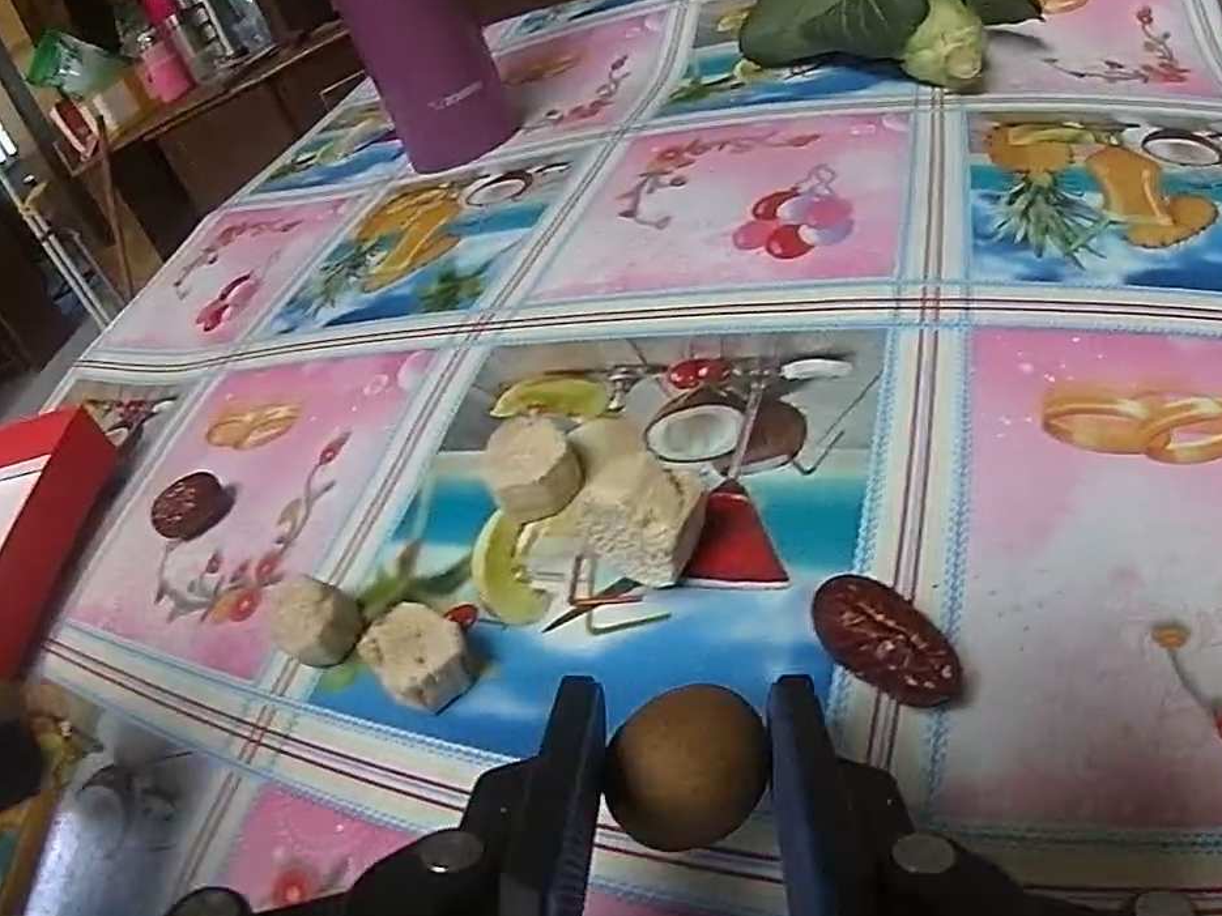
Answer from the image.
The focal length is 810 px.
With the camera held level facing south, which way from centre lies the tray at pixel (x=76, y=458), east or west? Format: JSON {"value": "east"}
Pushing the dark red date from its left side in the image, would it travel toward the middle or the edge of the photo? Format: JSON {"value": "the edge"}
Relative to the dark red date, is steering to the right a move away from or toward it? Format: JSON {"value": "toward"}
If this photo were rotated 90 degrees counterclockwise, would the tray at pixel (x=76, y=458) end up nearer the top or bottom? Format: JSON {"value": "bottom"}
